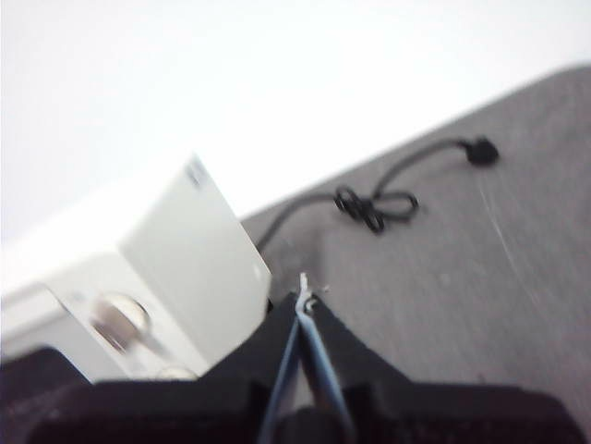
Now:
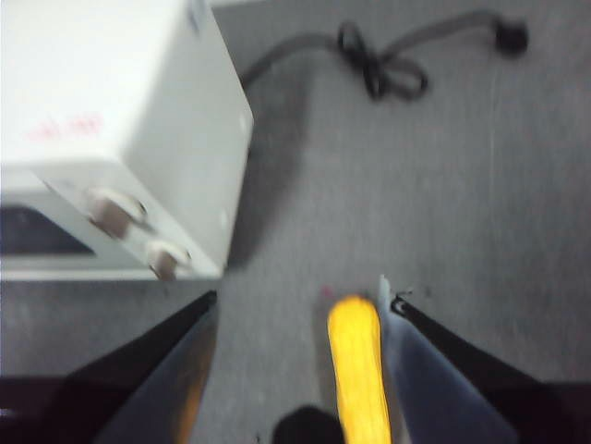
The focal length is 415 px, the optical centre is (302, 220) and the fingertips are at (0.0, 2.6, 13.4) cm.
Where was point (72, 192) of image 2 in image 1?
[82, 308]
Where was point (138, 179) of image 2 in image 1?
[138, 273]
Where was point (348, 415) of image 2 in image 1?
out of view
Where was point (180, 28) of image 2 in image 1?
[180, 178]
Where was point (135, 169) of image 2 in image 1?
[132, 259]
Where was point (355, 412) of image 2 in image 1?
out of view
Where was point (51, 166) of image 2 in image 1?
[61, 272]
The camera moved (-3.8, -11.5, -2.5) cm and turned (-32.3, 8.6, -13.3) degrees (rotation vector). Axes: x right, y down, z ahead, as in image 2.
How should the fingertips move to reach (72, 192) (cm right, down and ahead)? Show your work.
Same point in image 1: (82, 308)
Lens distortion: small
Without the rotation = (82, 308) rotated by (32.3, -8.6, 13.3) degrees = (-17, -10)
Parallax in y = -10 - 192 = -202 px
Pixels from centre = -10 - 220 = -230 px
Depth = (focal length * move down - pixels from centre * move ahead) / parallax = (415 * (-11.5) - (-230) * (-2.5)) / (-202) = (-4772.5 - 575) / (-202) = -5347.5 / (-202) = 26.5 cm
Right of the camera: about -14.6 cm
Down from the camera: about -1.7 cm
Offset = (right, down, depth) - fingertips = (-14.6, -1.7, 26.5) - (0.0, 2.6, 13.4) = (-14.6, -4.3, 13.1) cm
Would the fingertips close on that exact spot? no
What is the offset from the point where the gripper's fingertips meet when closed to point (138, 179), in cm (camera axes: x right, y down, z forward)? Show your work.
Same point in image 1: (138, 273)
Lens distortion: small
Without the rotation = (138, 273) rotated by (32.3, -8.6, 13.3) degrees = (54, -38)
Parallax in y = -38 - 179 = -217 px
Pixels from centre = -38 - 220 = -258 px
Depth = (focal length * move down - pixels from centre * move ahead) / parallax = (415 * (-11.5) - (-258) * (-2.5)) / (-217) = (-4772.5 - 645) / (-217) = -5417.5 / (-217) = 25.0 cm
Right of the camera = (x - centre x) * depth / focal length = (138 - 302) * 25.0 / 415 = -9.9 cm
Down from the camera = (y - centre y) * depth / focal length = (179 - 220) * 25.0 / 415 = -2.5 cm
Offset = (right, down, depth) - fingertips = (-9.9, -2.5, 25.0) - (0.0, 2.6, 13.4) = (-9.9, -5.1, 11.6) cm
Would the fingertips close on that exact spot? no
